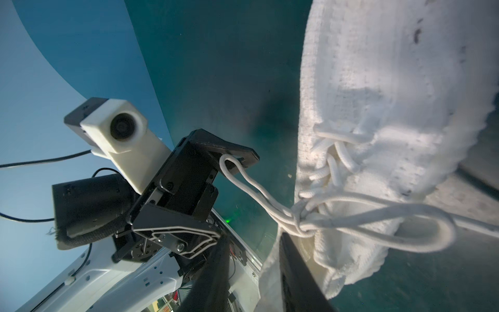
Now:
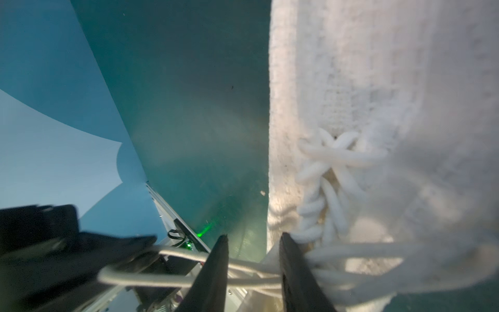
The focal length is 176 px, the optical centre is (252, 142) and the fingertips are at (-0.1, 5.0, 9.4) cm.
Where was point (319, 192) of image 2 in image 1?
[325, 163]
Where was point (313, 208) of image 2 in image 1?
[321, 174]
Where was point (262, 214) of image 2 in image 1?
[288, 192]
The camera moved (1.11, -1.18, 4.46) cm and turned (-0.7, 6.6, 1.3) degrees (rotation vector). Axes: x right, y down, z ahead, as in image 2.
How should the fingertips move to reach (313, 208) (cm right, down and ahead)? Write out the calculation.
Same point in image 1: (321, 174)
Lens distortion: small
With the camera's turn undone = (321, 174) rotated by (0.7, -6.6, -1.3) degrees = (299, 169)
Parallax in y = 169 − 208 = -39 px
Pixels from centre = 169 − 142 = 27 px
Depth = (focal length × move down − pixels from centre × move ahead) ÷ parallax = (176 × (-1.18) − 27 × 4.46) ÷ (-39) = (-207.68 − 120.42) ÷ (-39) = -328.1 ÷ (-39) = 8.4 cm
Right of the camera ≈ 2.9 cm
Down from the camera ≈ 3.0 cm
From the fingertips = (right, down, depth) − fingertips = (2.9, 3.0, 8.4) − (-0.1, 5.0, 9.4) = (3.0, -2.0, -1.0) cm
If I closed now, would that point be between the fingertips? no
